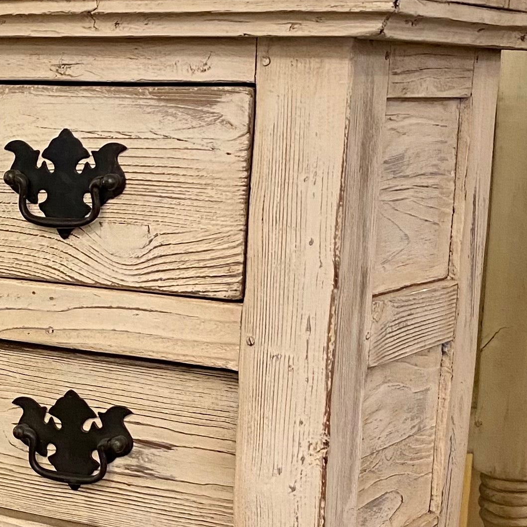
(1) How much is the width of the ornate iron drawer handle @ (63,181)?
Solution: The estimated width of the ornate iron drawer handle @ (63,181) is 0.3 feet.
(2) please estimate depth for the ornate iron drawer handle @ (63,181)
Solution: From the viewpoint of this photo, the ornate iron drawer handle @ (63,181) is 5.0 feet away.
